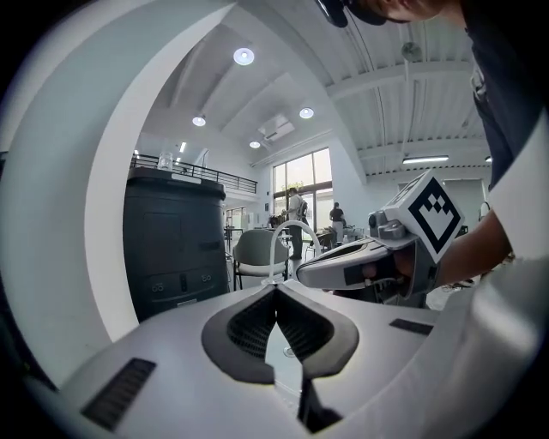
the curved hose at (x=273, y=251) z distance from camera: 48.4 centimeters
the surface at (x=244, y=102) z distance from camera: 368.9 centimeters
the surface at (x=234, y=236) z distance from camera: 588.1 centimeters
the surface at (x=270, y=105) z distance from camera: 388.4 centimeters
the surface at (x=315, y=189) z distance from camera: 532.3 centimeters
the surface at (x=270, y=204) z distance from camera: 676.1 centimeters
